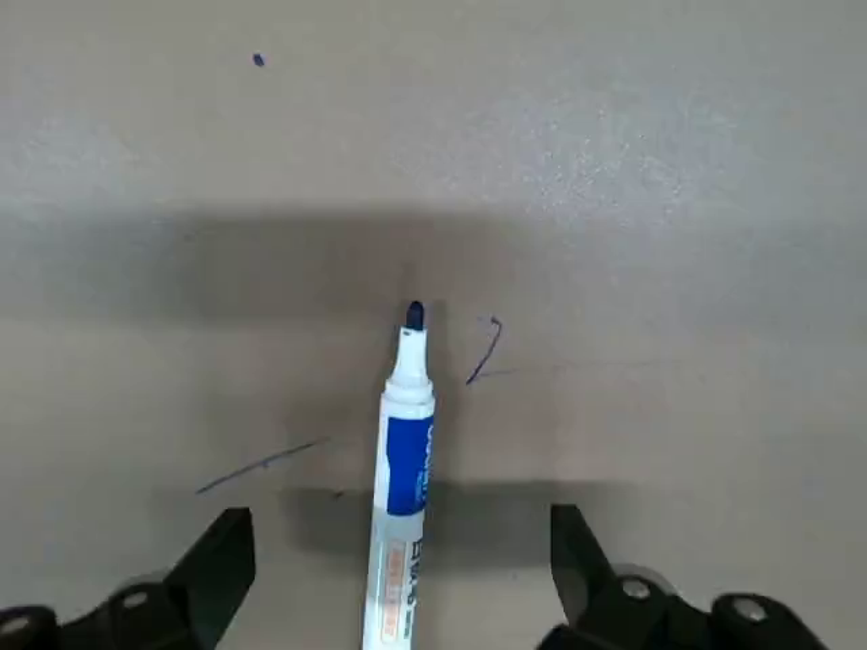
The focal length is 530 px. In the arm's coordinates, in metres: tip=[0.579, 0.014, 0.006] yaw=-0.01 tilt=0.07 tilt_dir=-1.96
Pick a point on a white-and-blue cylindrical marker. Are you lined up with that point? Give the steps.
White-and-blue cylindrical marker: pixel (404, 501)
Where the gripper would land: (406, 511)
Offset right in the picture ≈ 0.000 m
Offset up in the picture ≈ 0.009 m
Picture right, in the arm's axes = (cos(yaw), sin(yaw)) = (cos(-0.01), sin(-0.01)) = (1.000, -0.010)
Picture up, in the arm's axes = (-sin(yaw), cos(yaw)) = (0.010, 1.000)
Move = offset right × picture right + offset up × picture up = 0.000 × (1.000, -0.010) + 0.009 × (0.010, 1.000) = (0.000, 0.009) m
Goal = tip + move = (0.579, 0.014) + (0.000, 0.009) = (0.579, 0.023) m
Length of the move = √(0.000² + 0.009²) = 0.009 m
Lined up (within 0.02 m)? 0.009 < 0.02, so yes
